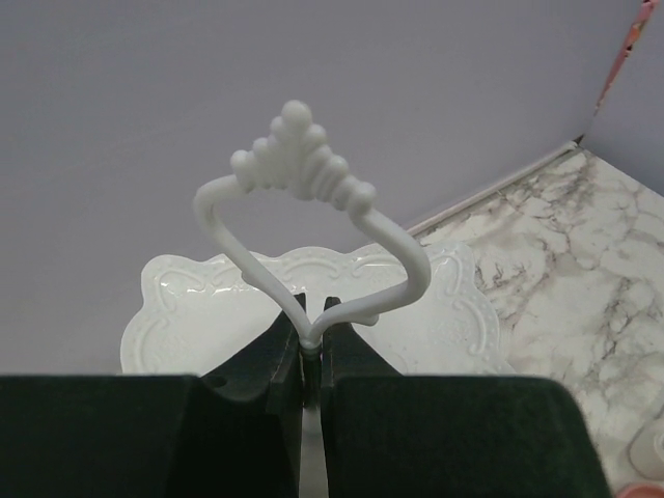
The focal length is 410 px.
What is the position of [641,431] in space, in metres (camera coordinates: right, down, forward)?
(0.291, 0.168, 0.382)

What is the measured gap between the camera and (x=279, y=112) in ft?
1.084

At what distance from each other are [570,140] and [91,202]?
0.698 metres

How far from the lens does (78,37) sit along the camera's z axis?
0.741 ft

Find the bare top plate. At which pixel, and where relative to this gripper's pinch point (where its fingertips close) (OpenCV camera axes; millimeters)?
(176,310), offset (-60, 5, 21)

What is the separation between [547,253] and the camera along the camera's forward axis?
51.4 cm

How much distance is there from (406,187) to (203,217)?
0.422 meters

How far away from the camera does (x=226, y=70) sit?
284 mm

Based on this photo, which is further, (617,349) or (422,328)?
(617,349)

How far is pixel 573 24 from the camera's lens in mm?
480

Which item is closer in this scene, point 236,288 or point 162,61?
point 236,288

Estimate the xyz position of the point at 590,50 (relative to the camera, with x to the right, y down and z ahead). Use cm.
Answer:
(34.1, -27.2, 53.7)

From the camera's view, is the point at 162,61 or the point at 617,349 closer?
the point at 162,61

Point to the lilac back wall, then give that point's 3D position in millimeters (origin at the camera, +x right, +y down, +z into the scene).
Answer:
(125, 104), at (-137, -97, 261)

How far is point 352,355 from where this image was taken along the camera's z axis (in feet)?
0.296

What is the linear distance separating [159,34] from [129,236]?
15.5cm

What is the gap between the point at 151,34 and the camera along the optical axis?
0.244 m

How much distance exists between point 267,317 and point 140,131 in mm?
184

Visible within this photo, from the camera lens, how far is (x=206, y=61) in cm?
27.3
